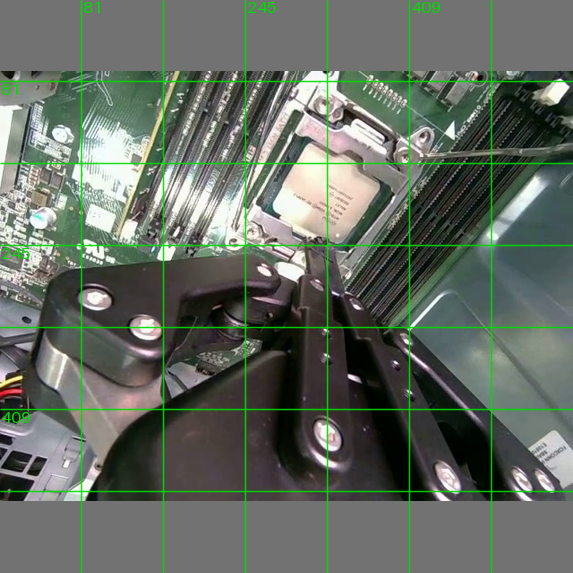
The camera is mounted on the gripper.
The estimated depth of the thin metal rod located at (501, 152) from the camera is 13cm.
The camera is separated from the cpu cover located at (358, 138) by 16cm.
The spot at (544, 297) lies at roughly 15cm from the camera.
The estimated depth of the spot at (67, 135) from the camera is 16cm.
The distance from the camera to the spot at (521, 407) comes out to 14cm.
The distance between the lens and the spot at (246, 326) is 11cm.
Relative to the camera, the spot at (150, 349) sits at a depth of 7cm.
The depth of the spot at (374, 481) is 7cm.
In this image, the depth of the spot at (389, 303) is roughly 22cm.
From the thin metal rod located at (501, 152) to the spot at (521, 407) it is 10cm.
